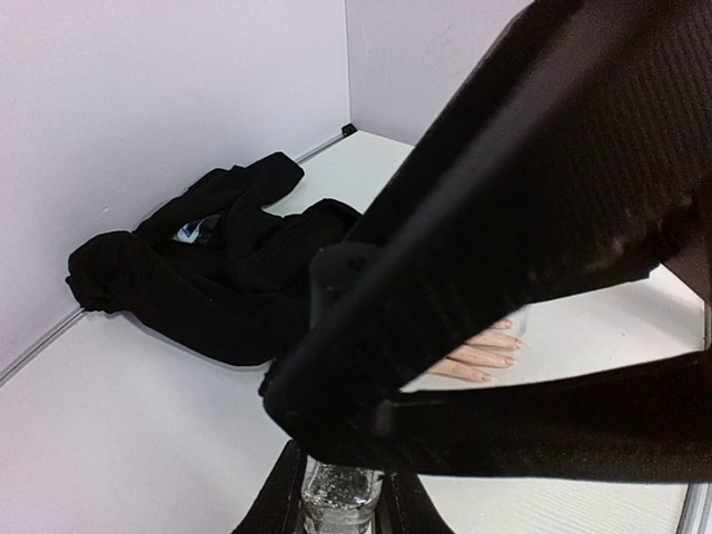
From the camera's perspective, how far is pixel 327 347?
4.3cm

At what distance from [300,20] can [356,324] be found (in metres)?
0.686

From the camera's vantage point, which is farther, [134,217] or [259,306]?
[134,217]

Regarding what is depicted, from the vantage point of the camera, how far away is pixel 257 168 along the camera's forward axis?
1.859 ft

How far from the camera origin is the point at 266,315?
0.363 metres

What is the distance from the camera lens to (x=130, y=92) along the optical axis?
1.347ft

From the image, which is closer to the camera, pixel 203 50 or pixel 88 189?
pixel 88 189

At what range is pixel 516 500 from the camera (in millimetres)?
254

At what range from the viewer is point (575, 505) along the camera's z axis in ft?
0.784

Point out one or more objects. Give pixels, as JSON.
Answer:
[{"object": "clear bottle", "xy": [340, 496]}]

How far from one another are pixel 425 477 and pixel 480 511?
5.7 centimetres

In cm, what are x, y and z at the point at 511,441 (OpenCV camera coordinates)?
(2.1, 2.3, 4.2)

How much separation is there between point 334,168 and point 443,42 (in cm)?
29.6

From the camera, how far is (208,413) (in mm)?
334

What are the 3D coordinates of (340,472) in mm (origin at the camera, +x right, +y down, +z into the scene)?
(-1, 44, 71)

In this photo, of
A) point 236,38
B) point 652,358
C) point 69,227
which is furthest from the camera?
point 236,38

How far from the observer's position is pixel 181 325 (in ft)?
1.217

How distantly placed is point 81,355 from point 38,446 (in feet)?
0.428
